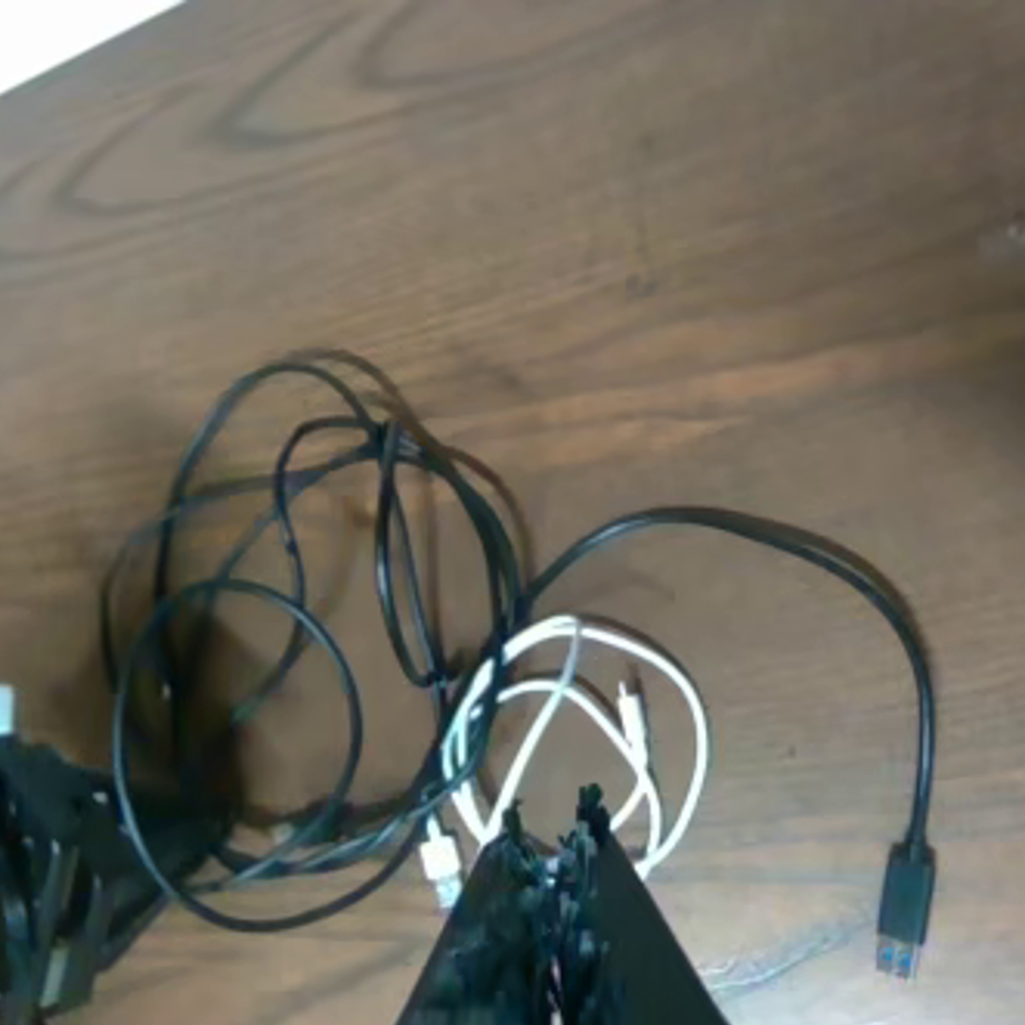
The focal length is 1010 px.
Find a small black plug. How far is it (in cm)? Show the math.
Pixel: (908, 868)
Endpoints: (893, 973), (916, 845)
Span in the image = √((916 - 893)² + (973 - 845)²) = 130 px
Actual span ≈ 4.4 cm
Distance from the camera = focal length · actual span / span in the image = 1010 · 4.4 / 130 = 34.2 cm
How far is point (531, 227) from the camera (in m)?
0.459
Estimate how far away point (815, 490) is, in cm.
38.3
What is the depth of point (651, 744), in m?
0.386
